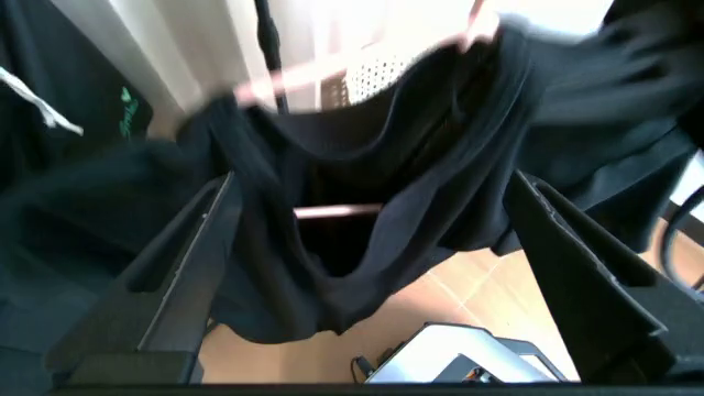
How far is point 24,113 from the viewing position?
412 millimetres

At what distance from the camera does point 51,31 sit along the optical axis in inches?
18.41

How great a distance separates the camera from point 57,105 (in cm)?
45.8

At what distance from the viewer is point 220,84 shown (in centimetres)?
88.6

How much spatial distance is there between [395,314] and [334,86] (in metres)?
0.823

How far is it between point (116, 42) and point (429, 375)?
0.988 metres

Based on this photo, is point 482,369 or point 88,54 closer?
point 88,54

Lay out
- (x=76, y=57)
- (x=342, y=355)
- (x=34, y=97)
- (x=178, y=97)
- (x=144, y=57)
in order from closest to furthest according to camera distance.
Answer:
1. (x=34, y=97)
2. (x=76, y=57)
3. (x=144, y=57)
4. (x=178, y=97)
5. (x=342, y=355)

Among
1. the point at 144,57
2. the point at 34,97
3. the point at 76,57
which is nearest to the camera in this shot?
the point at 34,97

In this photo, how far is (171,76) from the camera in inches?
29.28

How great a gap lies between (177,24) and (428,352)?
975 mm

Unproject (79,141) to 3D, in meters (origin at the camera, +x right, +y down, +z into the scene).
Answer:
(-0.378, -0.082, 0.497)

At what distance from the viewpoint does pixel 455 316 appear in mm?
1234

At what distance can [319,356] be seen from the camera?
1.158m

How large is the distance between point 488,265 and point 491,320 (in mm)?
195

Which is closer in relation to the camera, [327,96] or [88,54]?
[88,54]

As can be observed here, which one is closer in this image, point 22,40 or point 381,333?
point 22,40

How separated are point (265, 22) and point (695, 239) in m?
1.754

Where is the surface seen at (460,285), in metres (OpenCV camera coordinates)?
(0.402, 0.309, 1.282)

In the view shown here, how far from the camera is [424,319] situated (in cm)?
122.6

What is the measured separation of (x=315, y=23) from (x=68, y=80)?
0.632m

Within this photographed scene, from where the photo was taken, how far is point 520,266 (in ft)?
4.294

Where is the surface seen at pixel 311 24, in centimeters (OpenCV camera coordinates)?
(-9.7, -46.3, 94.2)
